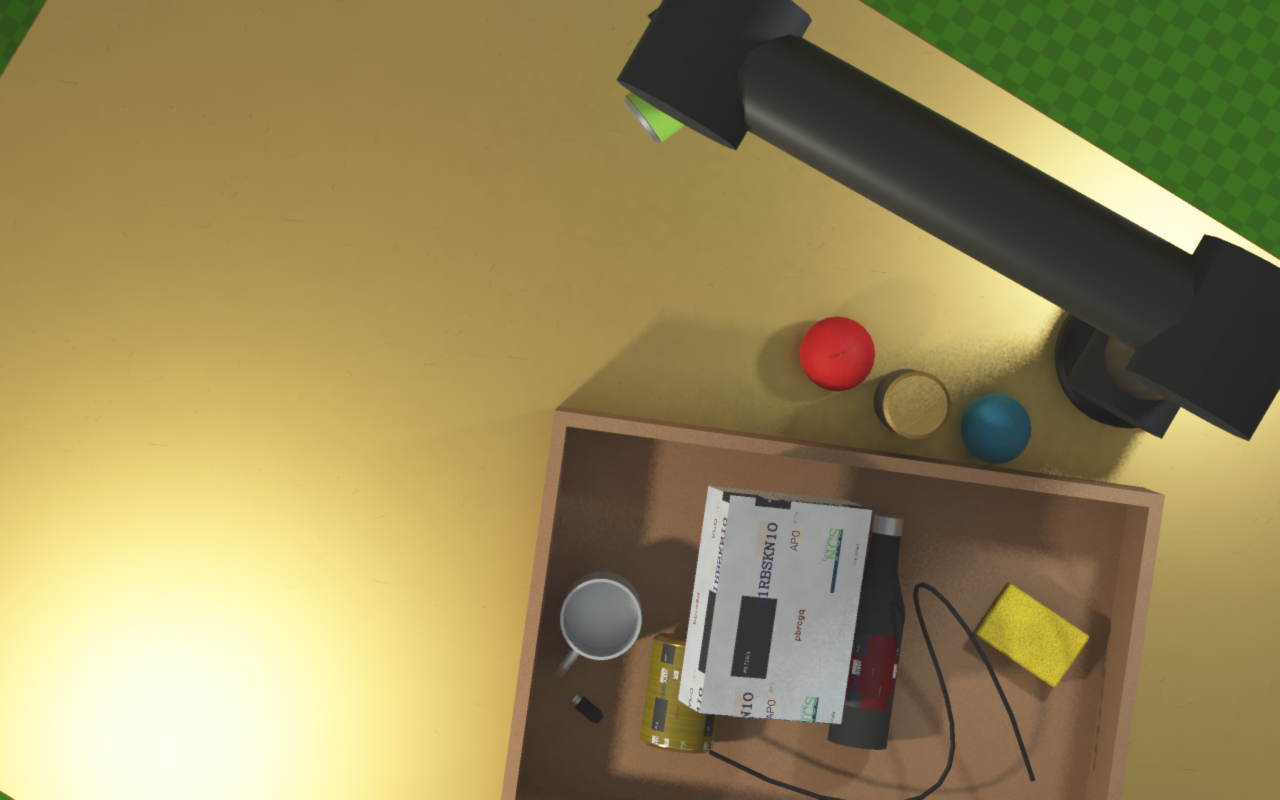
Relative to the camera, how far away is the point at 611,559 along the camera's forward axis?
2823mm

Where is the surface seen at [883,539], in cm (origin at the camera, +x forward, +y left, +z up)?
(277.8, -24.4, -14.0)

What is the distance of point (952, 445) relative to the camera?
9.258 feet

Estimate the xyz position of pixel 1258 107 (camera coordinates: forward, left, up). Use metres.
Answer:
(3.446, -0.767, 0.363)

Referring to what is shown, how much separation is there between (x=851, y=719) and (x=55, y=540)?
82.6 cm

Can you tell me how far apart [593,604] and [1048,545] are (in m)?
0.47

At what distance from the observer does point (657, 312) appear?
2.82 meters

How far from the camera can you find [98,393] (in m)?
2.82

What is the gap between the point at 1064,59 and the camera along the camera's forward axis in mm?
3444

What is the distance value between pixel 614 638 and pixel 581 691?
0.211 ft

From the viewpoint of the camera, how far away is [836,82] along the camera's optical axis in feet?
7.04

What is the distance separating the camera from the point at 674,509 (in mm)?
2821

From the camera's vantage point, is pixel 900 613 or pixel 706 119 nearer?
pixel 706 119

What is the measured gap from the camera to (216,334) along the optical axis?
2.82m

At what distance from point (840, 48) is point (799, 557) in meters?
0.53

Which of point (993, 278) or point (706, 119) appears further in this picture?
point (993, 278)

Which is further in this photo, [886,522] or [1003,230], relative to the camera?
[886,522]
